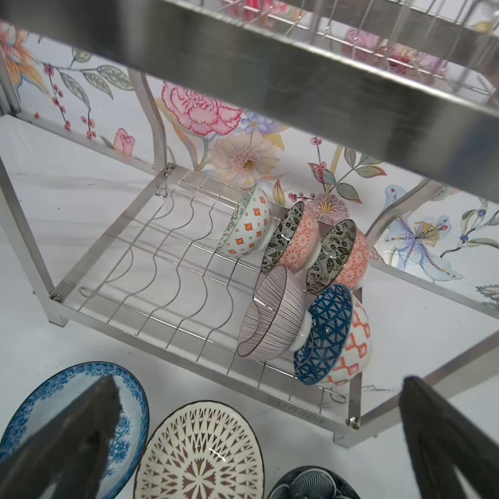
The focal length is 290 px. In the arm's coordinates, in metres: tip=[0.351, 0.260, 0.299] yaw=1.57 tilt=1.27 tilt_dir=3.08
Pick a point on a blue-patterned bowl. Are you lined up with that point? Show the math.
Blue-patterned bowl: pixel (59, 390)
Where the gripper would land, going straight down: (196, 493)
Offset right in the picture ~ -0.148 m
Offset up in the picture ~ 0.068 m
Picture right, in the arm's axes = (cos(yaw), sin(yaw)) = (cos(1.57), sin(1.57)) = (0.001, 1.000)
Picture up, in the arm's axes = (-sin(yaw), cos(yaw)) = (-1.000, 0.001)
Move = offset right * picture right + offset up * picture up = -0.148 * (0.001, 1.000) + 0.068 * (-1.000, 0.001) = (-0.068, -0.148) m
Target = tip + move = (0.351, 0.260) + (-0.068, -0.148) = (0.283, 0.112) m
Distance to move = sqrt((-0.068)**2 + (-0.148)**2) = 0.163 m
Lined up (within 0.02 m)? 0.163 >= 0.02, so no
